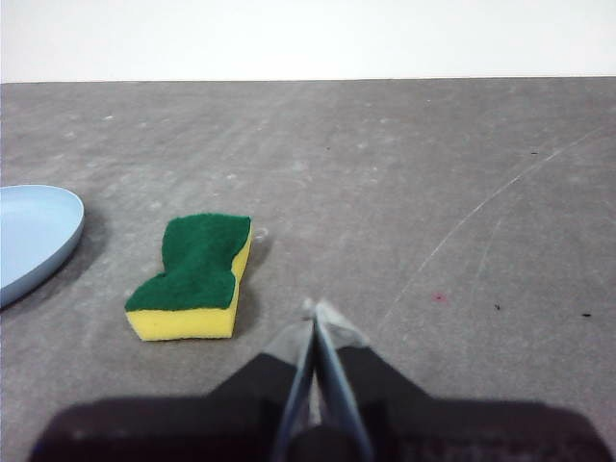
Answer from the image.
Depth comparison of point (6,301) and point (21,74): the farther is point (21,74).
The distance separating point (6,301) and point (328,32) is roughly 60.4 centimetres.
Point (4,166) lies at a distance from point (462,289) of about 56.0 centimetres.
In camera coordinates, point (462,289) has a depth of 30.5 centimetres.
